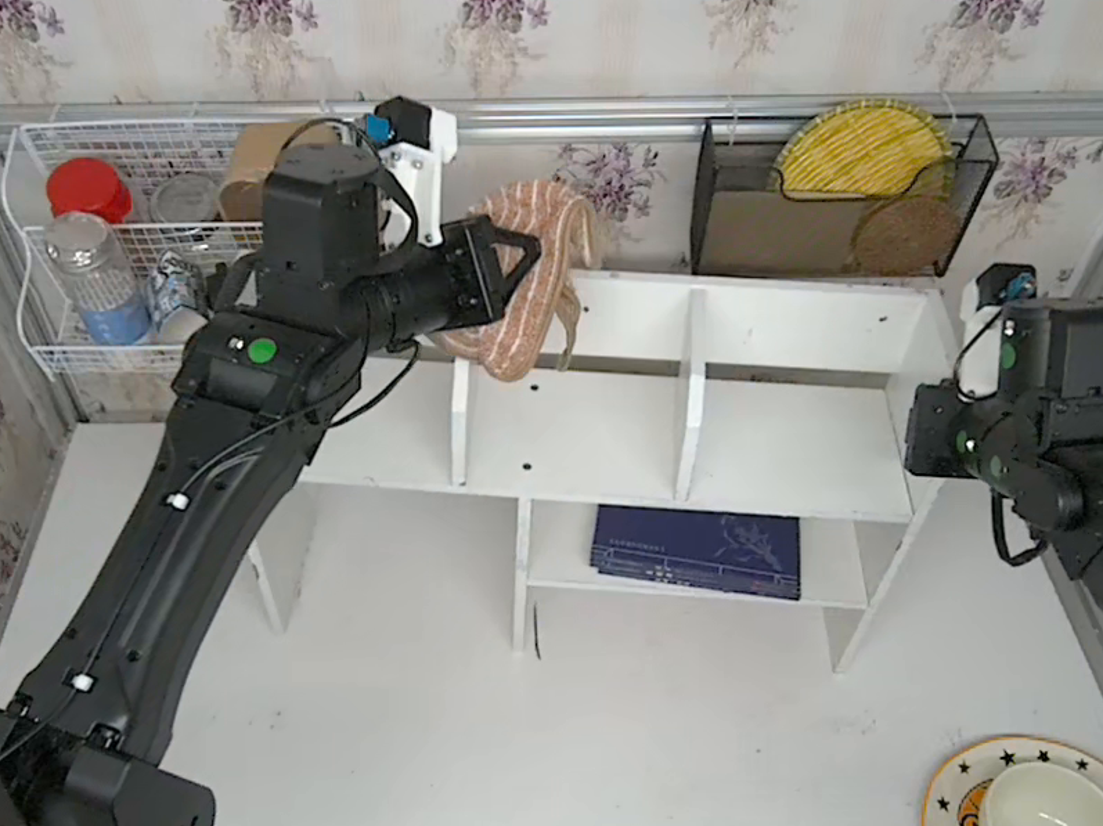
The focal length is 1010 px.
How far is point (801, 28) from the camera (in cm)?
94.0
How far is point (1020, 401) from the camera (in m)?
0.603
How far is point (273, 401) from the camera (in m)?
0.522
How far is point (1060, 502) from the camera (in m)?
0.539
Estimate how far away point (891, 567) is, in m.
0.873
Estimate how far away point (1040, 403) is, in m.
0.594
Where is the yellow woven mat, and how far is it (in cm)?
(849, 154), 96.7 cm
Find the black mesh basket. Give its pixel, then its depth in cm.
(745, 227), 97.3 cm
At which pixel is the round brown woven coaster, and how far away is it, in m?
(900, 235), 0.991 m
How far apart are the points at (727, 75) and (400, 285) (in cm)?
52.5
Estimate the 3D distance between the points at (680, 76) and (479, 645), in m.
0.592
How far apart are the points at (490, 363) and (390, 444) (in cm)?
18.3
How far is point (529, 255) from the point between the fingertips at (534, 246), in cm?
1.6
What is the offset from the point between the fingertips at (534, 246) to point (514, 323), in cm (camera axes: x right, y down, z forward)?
-1.5, 5.8, -2.0
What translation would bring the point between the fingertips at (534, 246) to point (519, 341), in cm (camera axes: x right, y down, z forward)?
-1.1, 7.0, -1.7
